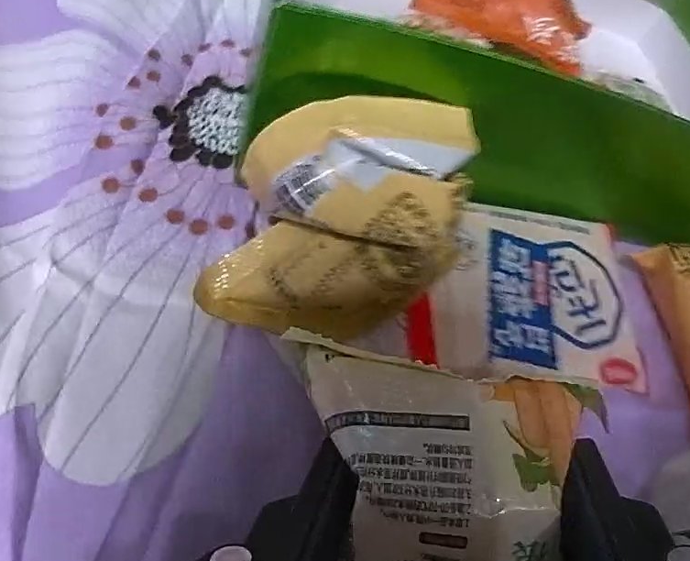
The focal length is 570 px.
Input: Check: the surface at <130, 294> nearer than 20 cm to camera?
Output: yes
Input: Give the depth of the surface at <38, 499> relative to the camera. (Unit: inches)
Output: around 4.4 in
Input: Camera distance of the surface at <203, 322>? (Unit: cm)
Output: around 15.3 cm
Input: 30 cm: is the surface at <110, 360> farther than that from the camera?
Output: no
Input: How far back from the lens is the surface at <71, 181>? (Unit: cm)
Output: around 16.1 cm
